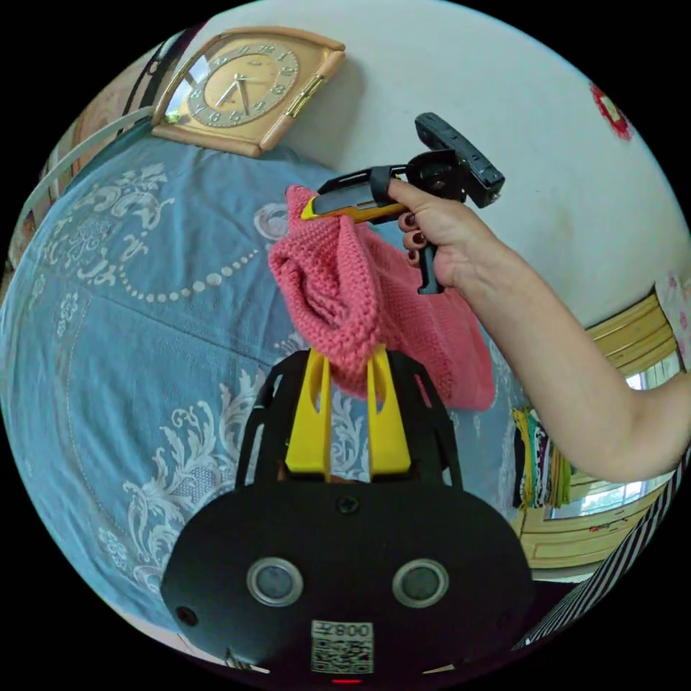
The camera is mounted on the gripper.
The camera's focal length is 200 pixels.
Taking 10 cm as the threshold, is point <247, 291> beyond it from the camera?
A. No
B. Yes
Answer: B
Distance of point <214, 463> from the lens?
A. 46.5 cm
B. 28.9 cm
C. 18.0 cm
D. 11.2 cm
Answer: C
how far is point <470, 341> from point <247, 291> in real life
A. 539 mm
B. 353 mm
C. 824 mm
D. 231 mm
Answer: A
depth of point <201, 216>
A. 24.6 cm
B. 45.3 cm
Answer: A
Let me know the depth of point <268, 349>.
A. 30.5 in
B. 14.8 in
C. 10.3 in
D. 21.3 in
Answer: C
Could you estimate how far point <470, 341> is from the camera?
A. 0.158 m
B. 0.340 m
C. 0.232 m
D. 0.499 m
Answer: D
